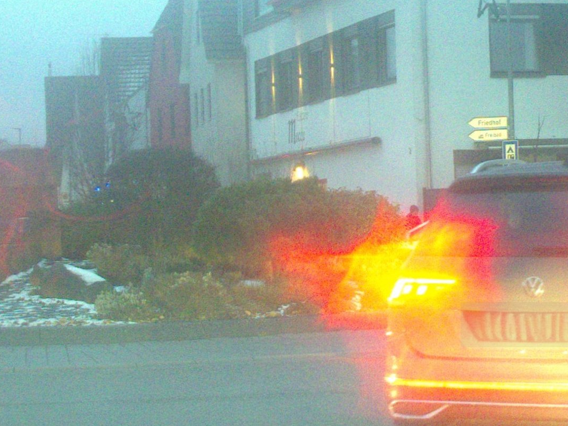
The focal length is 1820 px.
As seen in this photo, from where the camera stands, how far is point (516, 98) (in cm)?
4247

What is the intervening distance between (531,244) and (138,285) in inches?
491

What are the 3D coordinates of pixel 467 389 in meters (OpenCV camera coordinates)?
(0.87, 0.83, 8.60)

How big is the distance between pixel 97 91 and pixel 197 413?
56.4 m

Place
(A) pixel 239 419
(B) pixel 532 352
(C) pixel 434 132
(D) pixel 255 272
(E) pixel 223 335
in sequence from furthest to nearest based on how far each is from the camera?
(C) pixel 434 132 → (D) pixel 255 272 → (E) pixel 223 335 → (A) pixel 239 419 → (B) pixel 532 352

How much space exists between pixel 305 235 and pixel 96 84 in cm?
4954

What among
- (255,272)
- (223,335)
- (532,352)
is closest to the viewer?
(532,352)

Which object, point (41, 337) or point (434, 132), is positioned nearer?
point (41, 337)

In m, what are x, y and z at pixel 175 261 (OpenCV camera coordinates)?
(-1.25, 0.56, 20.96)

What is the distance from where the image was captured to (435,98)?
138 ft

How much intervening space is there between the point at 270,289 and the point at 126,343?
2.44 meters

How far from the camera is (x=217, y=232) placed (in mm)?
19431

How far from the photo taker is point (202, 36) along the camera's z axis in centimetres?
6794

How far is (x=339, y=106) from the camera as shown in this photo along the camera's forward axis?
4866 cm

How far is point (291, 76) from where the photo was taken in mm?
52874

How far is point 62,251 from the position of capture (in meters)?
22.9

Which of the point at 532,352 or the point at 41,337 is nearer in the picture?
the point at 532,352

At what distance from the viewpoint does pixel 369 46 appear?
4748 centimetres

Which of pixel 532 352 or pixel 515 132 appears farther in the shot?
pixel 515 132

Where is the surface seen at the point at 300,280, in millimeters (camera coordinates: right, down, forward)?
(171, 705, 19275)

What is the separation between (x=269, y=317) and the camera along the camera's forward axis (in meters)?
18.1

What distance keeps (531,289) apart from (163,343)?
8.80m

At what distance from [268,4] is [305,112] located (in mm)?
5357
